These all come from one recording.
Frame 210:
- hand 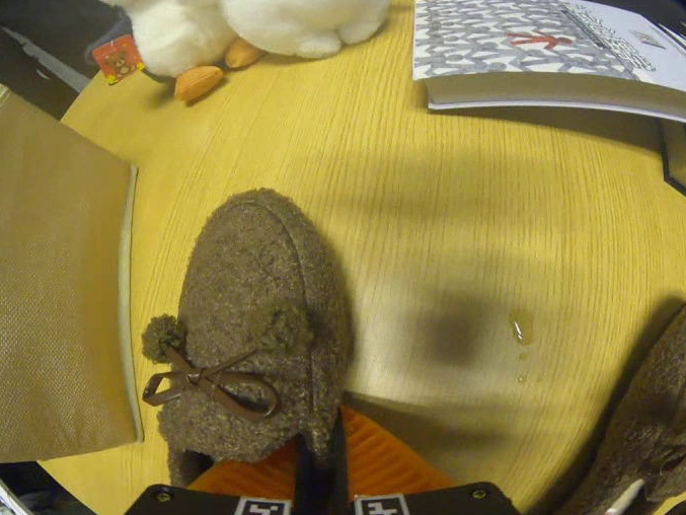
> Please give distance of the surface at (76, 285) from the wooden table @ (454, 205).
24.3 centimetres.
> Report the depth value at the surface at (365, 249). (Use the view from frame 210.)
18.5 centimetres.
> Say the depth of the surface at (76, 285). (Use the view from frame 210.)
16.5 centimetres.
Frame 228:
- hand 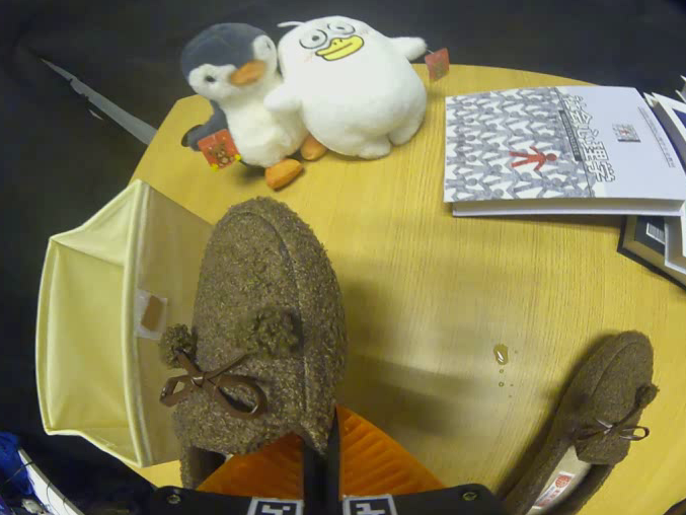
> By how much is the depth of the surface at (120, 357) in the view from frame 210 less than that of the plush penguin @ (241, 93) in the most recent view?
10.0 centimetres.
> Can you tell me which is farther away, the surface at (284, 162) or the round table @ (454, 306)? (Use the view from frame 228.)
The surface at (284, 162).
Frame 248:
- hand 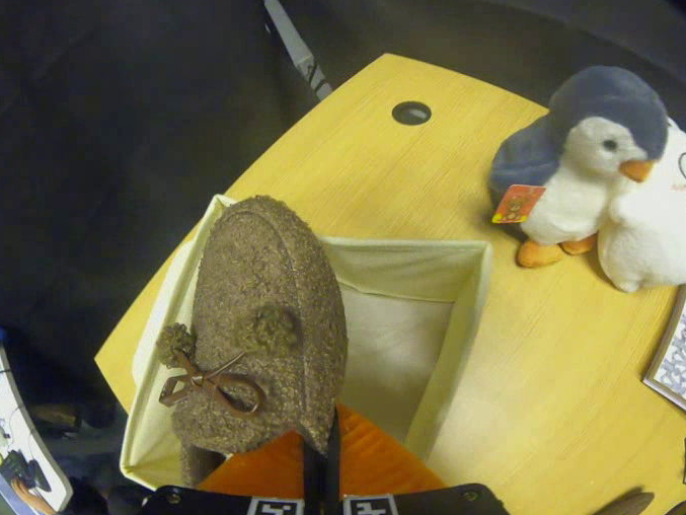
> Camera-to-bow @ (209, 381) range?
11.4 centimetres.
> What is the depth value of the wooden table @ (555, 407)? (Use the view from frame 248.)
25.2 centimetres.
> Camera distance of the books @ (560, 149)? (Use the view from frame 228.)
25.0 centimetres.
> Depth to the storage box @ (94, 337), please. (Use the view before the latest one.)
30.5 centimetres.
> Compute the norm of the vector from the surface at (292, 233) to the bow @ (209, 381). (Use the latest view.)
7.6 centimetres.
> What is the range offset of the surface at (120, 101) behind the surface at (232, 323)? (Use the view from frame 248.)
36.9 centimetres.
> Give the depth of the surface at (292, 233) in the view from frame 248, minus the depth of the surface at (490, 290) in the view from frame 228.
-16.0 centimetres.
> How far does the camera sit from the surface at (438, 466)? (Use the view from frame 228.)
24.3 centimetres.
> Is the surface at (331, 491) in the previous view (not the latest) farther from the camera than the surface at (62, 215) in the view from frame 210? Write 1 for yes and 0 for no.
0
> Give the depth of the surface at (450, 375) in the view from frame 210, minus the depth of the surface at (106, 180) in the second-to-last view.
-62.3 centimetres.
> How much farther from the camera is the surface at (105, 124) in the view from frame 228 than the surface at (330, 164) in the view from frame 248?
28.3 centimetres.
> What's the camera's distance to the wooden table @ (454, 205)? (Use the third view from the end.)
18.1 centimetres.
